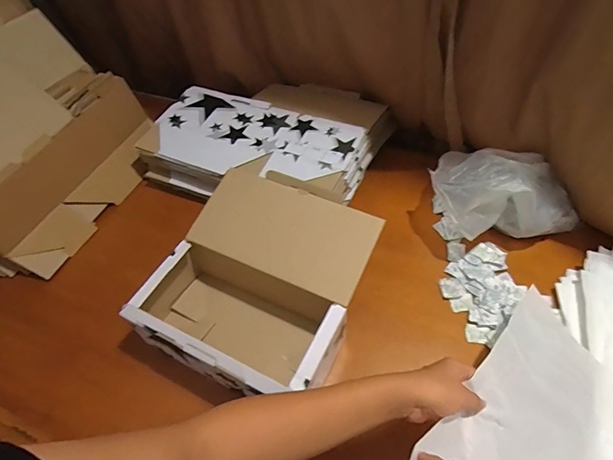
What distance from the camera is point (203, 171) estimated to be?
0.766m

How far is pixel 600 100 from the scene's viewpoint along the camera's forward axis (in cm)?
54.3

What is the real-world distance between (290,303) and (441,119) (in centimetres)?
44.7

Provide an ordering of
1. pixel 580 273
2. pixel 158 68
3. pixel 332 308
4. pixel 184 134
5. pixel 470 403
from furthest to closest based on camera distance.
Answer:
pixel 158 68 > pixel 184 134 > pixel 580 273 > pixel 332 308 > pixel 470 403

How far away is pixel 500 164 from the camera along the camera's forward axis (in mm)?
636

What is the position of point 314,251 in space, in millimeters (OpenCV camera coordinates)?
(12, 32, 596)

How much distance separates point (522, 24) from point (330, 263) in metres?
0.452

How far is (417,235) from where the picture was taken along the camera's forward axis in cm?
73.2

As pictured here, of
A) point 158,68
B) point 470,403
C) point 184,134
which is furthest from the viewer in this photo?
point 158,68

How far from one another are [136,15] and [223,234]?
2.662ft

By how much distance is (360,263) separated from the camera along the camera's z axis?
566 millimetres

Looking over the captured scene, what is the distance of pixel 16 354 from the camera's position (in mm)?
639

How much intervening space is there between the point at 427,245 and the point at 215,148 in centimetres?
45.0

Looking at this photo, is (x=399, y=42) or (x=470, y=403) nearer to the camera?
(x=470, y=403)

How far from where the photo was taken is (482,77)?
2.225 ft

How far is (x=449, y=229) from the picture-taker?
0.730 meters

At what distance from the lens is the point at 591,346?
56.7 cm

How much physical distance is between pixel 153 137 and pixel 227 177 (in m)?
0.315

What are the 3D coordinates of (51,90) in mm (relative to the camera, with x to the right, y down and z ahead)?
(-529, -288, 820)

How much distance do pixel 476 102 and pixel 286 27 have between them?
426mm

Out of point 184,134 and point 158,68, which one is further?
point 158,68

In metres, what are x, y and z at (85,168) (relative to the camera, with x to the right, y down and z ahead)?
(-0.486, -0.135, 0.867)
